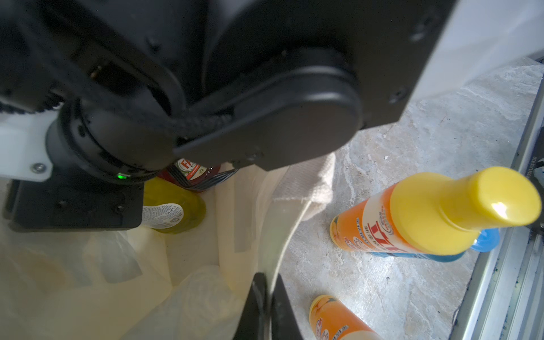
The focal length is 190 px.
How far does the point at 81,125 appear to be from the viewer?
99 mm

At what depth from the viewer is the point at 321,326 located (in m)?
0.218

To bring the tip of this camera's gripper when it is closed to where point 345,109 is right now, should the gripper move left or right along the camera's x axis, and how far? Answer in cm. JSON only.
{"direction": "right", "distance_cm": 2.0}

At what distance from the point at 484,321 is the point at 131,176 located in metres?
0.462

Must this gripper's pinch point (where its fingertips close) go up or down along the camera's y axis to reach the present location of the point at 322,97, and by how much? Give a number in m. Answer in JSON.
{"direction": "up", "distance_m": 0.068}

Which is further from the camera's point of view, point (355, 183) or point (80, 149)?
point (355, 183)

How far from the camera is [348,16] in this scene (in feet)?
0.138

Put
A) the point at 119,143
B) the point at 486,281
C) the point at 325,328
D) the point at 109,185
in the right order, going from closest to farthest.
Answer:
the point at 119,143, the point at 109,185, the point at 325,328, the point at 486,281

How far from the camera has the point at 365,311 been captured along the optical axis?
27.8 centimetres

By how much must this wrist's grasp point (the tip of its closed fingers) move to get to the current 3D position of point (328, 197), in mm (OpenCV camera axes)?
(32, -38, 6)

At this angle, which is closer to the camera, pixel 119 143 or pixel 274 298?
pixel 274 298

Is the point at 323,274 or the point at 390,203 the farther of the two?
the point at 323,274

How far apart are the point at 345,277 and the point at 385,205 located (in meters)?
0.187

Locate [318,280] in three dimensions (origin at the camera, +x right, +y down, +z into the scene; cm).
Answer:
(7.7, 15.4, 29.2)

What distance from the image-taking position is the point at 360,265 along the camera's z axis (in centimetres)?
29.6

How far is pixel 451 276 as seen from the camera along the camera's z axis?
28.6 cm

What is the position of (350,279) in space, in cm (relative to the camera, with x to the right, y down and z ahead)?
(12.5, 15.2, 29.0)

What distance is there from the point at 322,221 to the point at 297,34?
303 mm

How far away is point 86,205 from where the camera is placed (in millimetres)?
120

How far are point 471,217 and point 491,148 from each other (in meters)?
0.385

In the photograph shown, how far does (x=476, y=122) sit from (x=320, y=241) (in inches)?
14.43

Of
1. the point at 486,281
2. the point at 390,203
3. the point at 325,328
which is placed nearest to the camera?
the point at 390,203

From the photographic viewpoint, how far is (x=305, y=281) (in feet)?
0.960

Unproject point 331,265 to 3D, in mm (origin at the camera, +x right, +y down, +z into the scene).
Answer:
(100, 135, 297)

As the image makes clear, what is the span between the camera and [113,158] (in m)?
0.106

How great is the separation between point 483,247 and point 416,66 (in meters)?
0.187

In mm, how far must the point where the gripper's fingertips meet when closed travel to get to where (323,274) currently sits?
237
